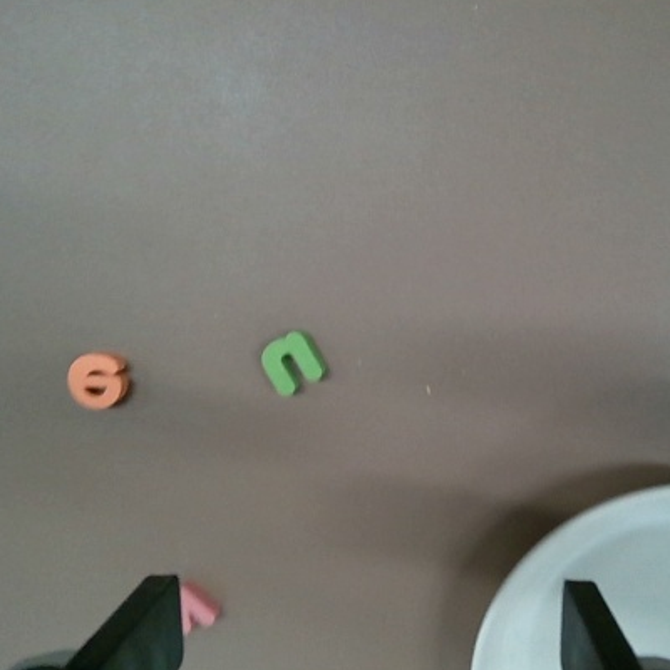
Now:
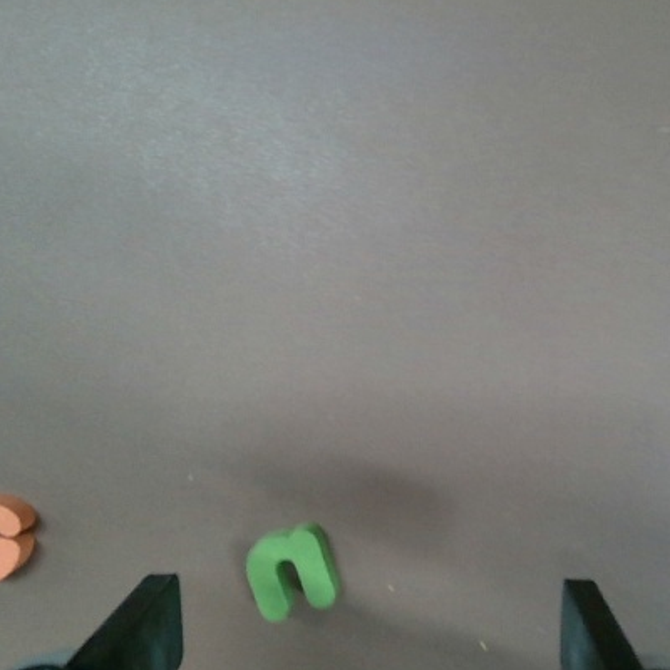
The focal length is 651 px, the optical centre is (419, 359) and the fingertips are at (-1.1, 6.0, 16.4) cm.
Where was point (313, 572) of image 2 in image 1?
[305, 359]
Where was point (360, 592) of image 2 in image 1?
[340, 369]
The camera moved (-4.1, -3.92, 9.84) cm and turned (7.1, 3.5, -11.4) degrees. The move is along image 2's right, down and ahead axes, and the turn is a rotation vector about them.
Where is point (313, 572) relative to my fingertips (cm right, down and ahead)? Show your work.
Match in image 1: (305, 359)
Lens distortion: small
Corrected for the turn = (305, 359) rotated by (-7.1, -3.5, 11.4) degrees = (257, 413)
Parallax in y = 413 − 572 = -159 px
Pixels from centre = 413 − 359 = 54 px
Depth = (focal length × move down − pixels from centre × move ahead) / parallax = (651 × (-3.92) − 54 × 9.84) / (-159) = (-2551.92 − 531.36) / (-159) = -3083.28 / (-159) = 19.4 cm
Right of the camera = (x − centre x) × depth / focal length = (313 − 419) × 19.4 / 651 = -3.2 cm
Down from the camera = (y − centre y) × depth / focal length = (572 − 359) × 19.4 / 651 = 6.3 cm
Offset = (right, down, depth) − fingertips = (-3.2, 6.3, 19.4) − (-1.1, 6.0, 16.4) = (-2.1, 0.3, 3.0) cm
Is that point where the fingertips would close? no
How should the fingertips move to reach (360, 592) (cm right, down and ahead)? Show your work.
Match in image 1: (340, 369)
Lens distortion: small
Corrected for the turn = (340, 369) rotated by (-7.1, -3.5, 11.4) degrees = (290, 430)
Parallax in y = 430 − 592 = -162 px
Pixels from centre = 430 − 359 = 71 px
Depth = (focal length × move down − pixels from centre × move ahead) / parallax = (651 × (-3.92) − 71 × 9.84) / (-162) = (-2551.92 − 698.64) / (-162) = -3250.56 / (-162) = 20.1 cm
Right of the camera = (x − centre x) × depth / focal length = (360 − 419) × 20.1 / 651 = -1.8 cm
Down from the camera = (y − centre y) × depth / focal length = (592 − 359) × 20.1 / 651 = 7.2 cm
Offset = (right, down, depth) − fingertips = (-1.8, 7.2, 20.1) − (-1.1, 6.0, 16.4) = (-0.7, 1.2, 3.7) cm
Is that point where the fingertips would close? no
